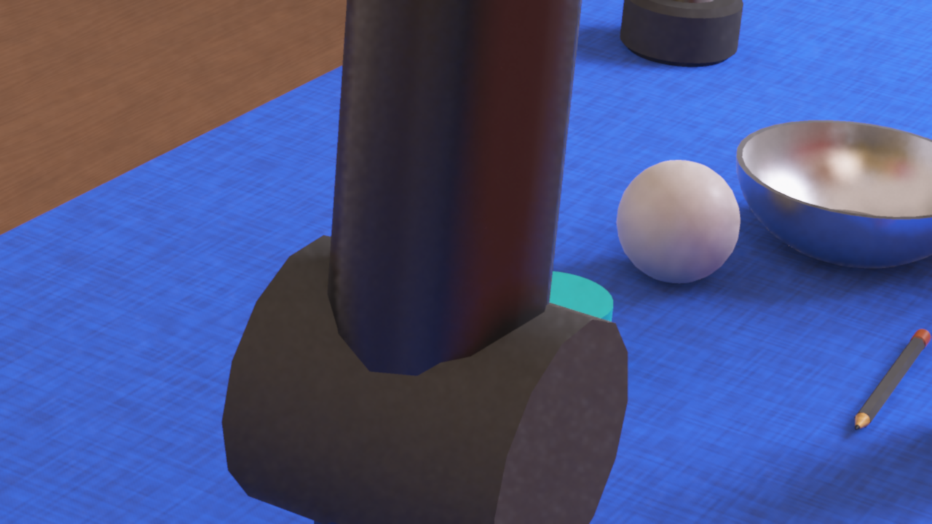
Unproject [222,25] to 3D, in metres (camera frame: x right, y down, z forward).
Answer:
(-0.326, -0.316, 3.288)

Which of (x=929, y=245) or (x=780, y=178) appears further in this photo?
(x=780, y=178)

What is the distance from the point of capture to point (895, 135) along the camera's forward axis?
1226 millimetres

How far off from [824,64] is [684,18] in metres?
0.10

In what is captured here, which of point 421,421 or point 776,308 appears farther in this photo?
point 776,308

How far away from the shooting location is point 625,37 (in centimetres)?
141.6

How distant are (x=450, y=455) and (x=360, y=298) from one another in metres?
0.06

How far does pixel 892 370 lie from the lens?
106.2cm

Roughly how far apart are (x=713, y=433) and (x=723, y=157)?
0.30 metres

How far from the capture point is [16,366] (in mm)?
1017

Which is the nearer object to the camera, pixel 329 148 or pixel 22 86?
pixel 329 148

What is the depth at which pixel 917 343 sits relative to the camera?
3.568ft

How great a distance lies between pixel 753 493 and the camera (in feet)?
3.18

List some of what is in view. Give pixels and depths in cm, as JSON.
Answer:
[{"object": "bowl", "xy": [841, 183], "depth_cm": 123.0}]

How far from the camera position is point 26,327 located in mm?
1049

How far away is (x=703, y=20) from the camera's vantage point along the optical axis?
1.39 metres

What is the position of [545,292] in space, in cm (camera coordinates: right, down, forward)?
(2.4, 0.9, 75.5)

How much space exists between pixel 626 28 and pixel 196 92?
1.71 metres
